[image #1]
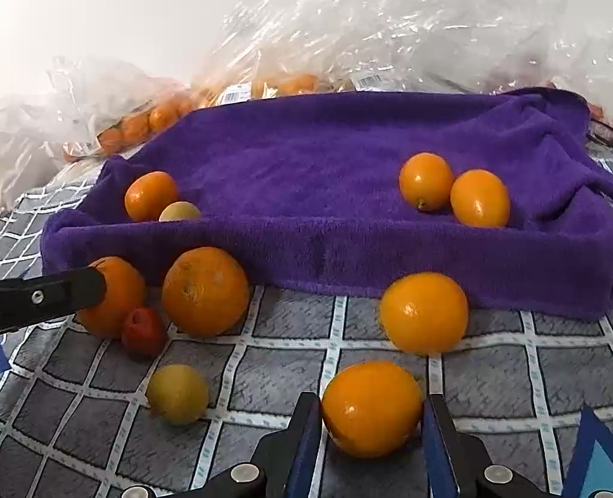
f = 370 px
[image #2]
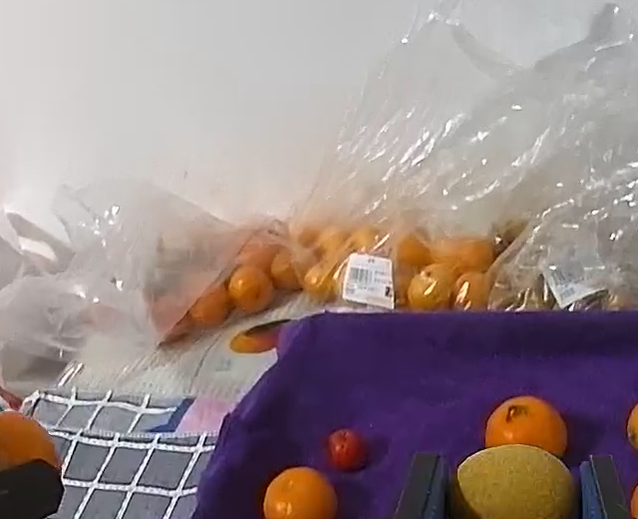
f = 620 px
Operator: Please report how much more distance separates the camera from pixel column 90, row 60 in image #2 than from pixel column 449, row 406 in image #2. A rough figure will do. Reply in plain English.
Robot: Along the optical axis, pixel column 90, row 60 in image #2 lies beyond pixel column 449, row 406 in image #2 by 230 millimetres.
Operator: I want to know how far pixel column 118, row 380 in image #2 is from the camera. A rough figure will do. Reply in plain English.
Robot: Seen from the camera, pixel column 118, row 380 in image #2 lies at a depth of 517 millimetres.
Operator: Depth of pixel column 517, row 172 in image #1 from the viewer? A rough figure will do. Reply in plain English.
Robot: Pixel column 517, row 172 in image #1 is at a depth of 220 millimetres.
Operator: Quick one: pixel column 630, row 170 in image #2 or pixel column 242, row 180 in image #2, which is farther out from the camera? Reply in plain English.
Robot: Measured from the camera, the farther of pixel column 242, row 180 in image #2 and pixel column 630, row 170 in image #2 is pixel column 242, row 180 in image #2.
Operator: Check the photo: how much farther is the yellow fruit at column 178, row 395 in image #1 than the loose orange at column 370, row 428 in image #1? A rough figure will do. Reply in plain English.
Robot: Along the optical axis, the yellow fruit at column 178, row 395 in image #1 lies beyond the loose orange at column 370, row 428 in image #1 by 28 millimetres.
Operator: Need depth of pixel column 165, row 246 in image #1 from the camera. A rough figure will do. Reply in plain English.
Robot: Pixel column 165, row 246 in image #1 has a depth from the camera of 186 millimetres.
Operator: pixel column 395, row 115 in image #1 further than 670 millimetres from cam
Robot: No
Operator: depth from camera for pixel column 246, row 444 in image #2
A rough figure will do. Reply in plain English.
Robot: Pixel column 246, row 444 in image #2 is at a depth of 351 millimetres.
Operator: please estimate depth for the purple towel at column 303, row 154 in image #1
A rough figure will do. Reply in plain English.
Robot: Seen from the camera, the purple towel at column 303, row 154 in image #1 lies at a depth of 294 millimetres.
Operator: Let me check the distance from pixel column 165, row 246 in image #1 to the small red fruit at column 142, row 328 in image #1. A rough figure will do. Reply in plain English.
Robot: Pixel column 165, row 246 in image #1 and the small red fruit at column 142, row 328 in image #1 sit about 46 millimetres from each other.
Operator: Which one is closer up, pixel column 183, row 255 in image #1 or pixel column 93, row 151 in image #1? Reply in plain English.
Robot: Between pixel column 183, row 255 in image #1 and pixel column 93, row 151 in image #1, the lens is nearest to pixel column 183, row 255 in image #1.
